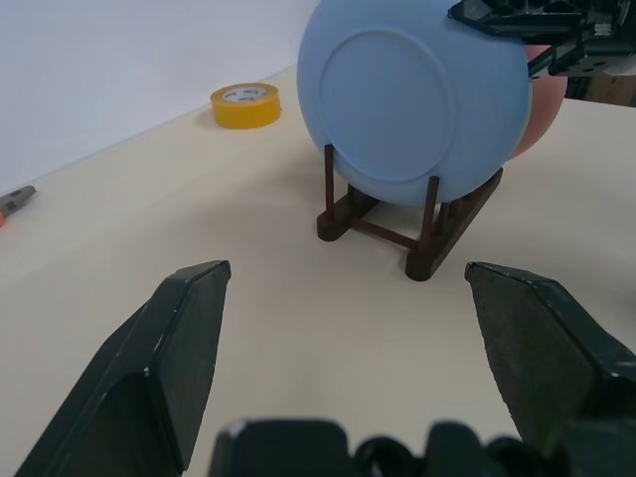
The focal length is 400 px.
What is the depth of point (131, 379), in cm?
5.7
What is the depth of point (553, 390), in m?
0.068
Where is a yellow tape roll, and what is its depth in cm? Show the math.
Pixel: (245, 104)
Endpoints: (212, 108), (279, 104)
Apparent span = sqrt((279 - 212)^2 + (108 - 104)^2) = 67 px
Real span ≈ 9.6 cm
Depth = focal length * real span / apparent span = 400 * 9.6 / 67 = 57.3 cm
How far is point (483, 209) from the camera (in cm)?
38.0
